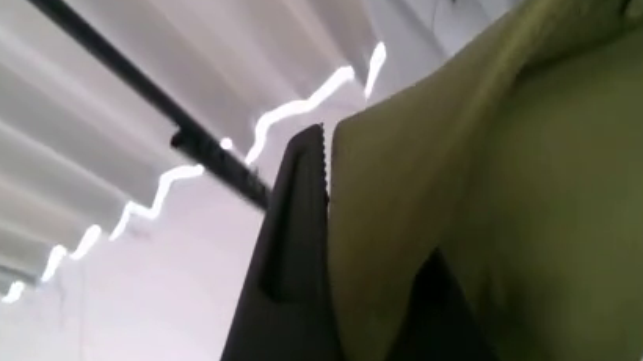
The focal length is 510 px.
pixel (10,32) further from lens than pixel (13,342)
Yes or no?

No.

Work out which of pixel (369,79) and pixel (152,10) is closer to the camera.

pixel (152,10)

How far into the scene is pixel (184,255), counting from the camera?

Its depth is about 149cm.

